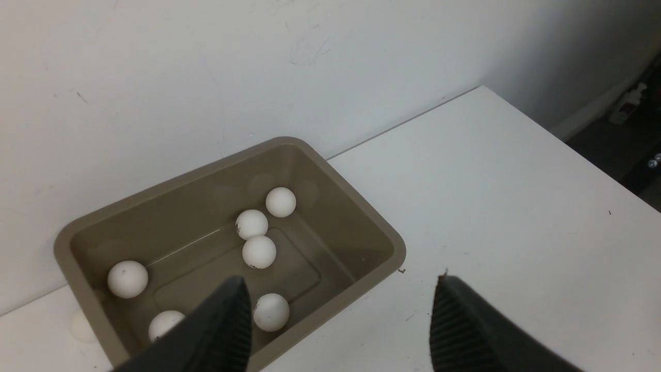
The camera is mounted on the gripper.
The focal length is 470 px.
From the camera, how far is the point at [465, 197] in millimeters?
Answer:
Along the camera's viewing axis, the point at [465, 197] is 716mm out.
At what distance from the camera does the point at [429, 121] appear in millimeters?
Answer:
The range from the camera to the point at [429, 121] is 822mm.
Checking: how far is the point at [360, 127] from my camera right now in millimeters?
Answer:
From where the picture was taken, the point at [360, 127] is about 727mm away.
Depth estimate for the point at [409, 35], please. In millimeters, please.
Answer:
Measured from the camera, the point at [409, 35] is 644mm away.
